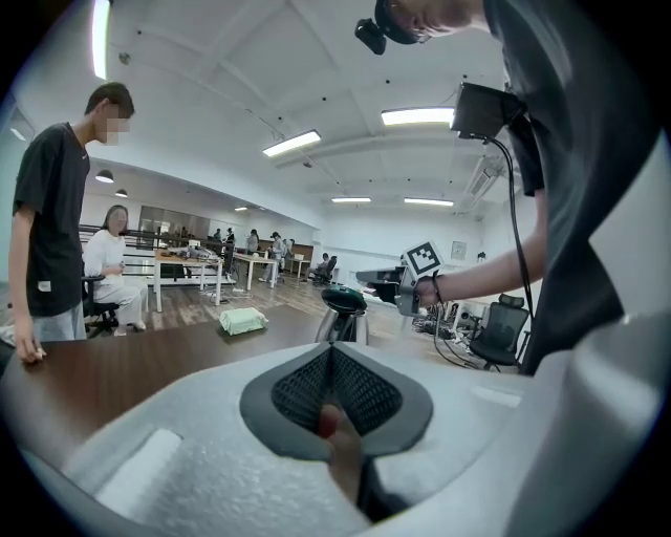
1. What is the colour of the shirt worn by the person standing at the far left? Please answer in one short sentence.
The shirt is black.
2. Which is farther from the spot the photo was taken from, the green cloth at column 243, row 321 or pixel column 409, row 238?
As for the green cloth at column 243, row 321 and pixel column 409, row 238, the farther away is pixel column 409, row 238.
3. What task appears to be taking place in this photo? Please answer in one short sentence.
A person appears to be using hand-held grippers to handle items at a table.
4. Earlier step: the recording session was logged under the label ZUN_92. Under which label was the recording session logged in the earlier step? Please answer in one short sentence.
The recording session was logged under the label ZUN_92.
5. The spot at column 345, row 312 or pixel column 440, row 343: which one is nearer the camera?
The nearer to the camera, of the spot at column 345, row 312 and pixel column 440, row 343, is the spot at column 345, row 312.
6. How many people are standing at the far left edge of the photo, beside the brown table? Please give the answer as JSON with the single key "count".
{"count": 1}
